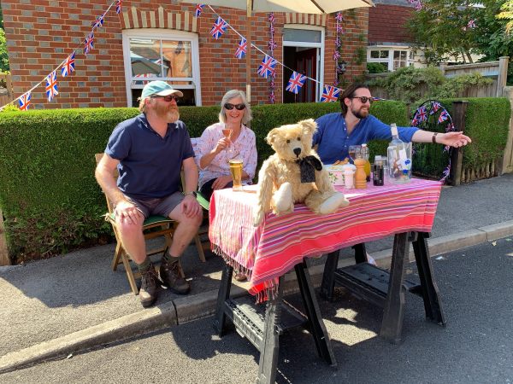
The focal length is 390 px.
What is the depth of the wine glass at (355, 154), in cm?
289.6
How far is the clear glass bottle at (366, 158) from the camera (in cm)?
285.4
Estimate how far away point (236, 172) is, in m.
2.758
